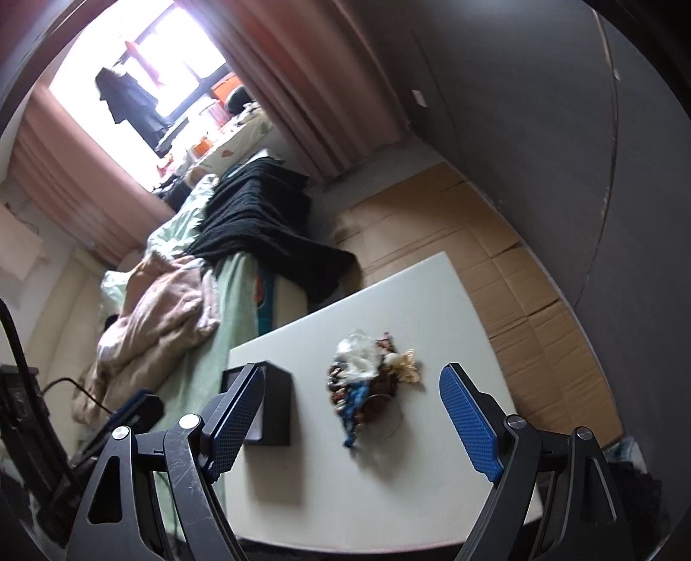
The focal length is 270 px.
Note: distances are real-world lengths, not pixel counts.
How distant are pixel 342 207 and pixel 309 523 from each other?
136.2 cm

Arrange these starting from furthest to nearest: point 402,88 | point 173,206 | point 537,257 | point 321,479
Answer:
point 173,206, point 402,88, point 537,257, point 321,479

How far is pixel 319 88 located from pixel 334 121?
0.22 metres

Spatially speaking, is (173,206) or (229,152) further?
(173,206)

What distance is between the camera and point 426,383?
281 mm

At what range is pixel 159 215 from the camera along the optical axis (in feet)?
4.85

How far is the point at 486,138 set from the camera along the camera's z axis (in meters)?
0.62

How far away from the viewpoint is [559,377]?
50.3cm

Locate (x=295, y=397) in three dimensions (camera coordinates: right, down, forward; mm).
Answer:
(-77, 144, 358)

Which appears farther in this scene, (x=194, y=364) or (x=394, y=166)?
(x=394, y=166)

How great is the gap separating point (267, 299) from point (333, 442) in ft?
1.80

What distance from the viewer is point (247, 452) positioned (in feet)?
1.12

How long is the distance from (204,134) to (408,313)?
7.864 feet

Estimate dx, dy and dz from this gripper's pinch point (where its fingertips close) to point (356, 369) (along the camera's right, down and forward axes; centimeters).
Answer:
(0.7, 4.6, 16.7)

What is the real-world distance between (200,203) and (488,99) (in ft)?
4.10

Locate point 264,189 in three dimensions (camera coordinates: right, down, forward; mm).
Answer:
(-353, -447, 1007)

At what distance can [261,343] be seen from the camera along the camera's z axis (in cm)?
45.2

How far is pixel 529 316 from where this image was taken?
63.0 cm

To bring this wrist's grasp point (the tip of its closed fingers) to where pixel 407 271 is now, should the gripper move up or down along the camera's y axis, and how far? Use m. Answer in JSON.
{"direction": "up", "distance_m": 0.074}

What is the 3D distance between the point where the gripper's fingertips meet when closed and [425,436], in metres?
0.18

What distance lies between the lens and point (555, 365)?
0.52m

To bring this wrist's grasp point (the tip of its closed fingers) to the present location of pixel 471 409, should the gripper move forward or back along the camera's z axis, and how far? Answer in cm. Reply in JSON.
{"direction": "back", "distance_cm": 5.0}

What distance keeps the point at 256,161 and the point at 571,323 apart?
55.32 inches

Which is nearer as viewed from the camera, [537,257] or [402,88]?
[537,257]

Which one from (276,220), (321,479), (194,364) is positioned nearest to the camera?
(321,479)

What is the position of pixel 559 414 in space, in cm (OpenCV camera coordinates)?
(51.9, 29.0, 45.5)

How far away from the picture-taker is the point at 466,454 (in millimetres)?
215
